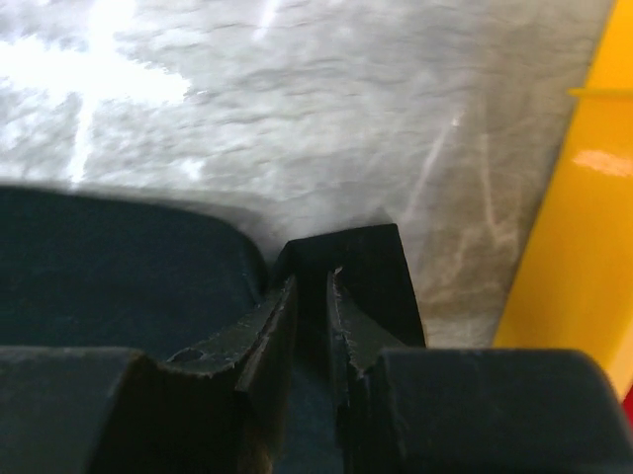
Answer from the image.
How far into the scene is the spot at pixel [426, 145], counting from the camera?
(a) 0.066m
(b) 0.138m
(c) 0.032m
b
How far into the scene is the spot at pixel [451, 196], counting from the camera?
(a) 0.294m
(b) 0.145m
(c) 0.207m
b
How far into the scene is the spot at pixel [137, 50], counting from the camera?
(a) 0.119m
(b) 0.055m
a
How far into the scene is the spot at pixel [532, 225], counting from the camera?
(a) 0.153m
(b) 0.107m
a
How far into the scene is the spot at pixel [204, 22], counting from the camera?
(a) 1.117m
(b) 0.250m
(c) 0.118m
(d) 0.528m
c
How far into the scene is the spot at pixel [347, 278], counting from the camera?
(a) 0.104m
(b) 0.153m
b
